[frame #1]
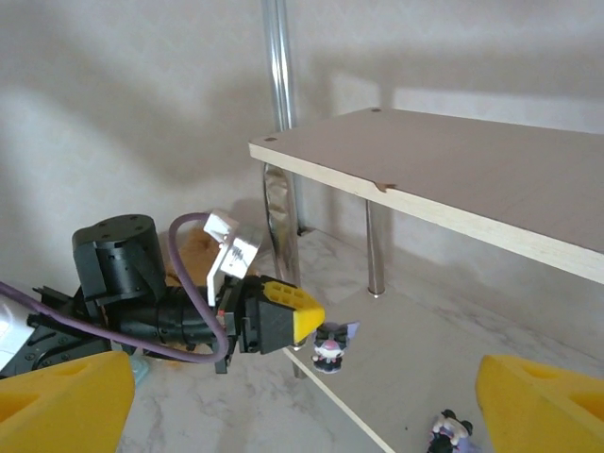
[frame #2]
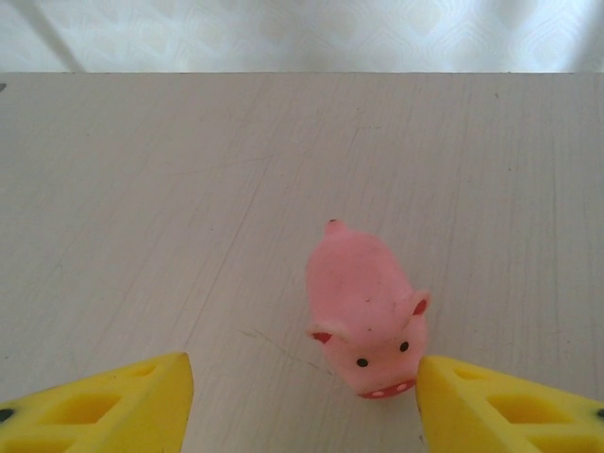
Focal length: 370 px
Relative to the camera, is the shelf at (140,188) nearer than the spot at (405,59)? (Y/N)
Y.
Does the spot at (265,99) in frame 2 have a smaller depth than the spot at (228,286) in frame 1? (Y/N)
Y.
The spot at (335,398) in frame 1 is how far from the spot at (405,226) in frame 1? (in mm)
366
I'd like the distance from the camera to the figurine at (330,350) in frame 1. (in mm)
358
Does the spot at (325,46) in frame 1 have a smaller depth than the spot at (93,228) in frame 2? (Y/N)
N.
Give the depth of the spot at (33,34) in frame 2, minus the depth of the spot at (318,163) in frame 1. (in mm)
89
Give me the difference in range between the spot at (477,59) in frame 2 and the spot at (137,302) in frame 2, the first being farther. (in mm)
157
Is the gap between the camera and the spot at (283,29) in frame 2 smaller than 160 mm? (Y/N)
N.
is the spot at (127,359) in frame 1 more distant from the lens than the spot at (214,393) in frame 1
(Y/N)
N.
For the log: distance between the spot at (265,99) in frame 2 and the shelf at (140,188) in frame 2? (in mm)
78
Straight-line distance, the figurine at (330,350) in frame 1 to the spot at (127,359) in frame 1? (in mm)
289
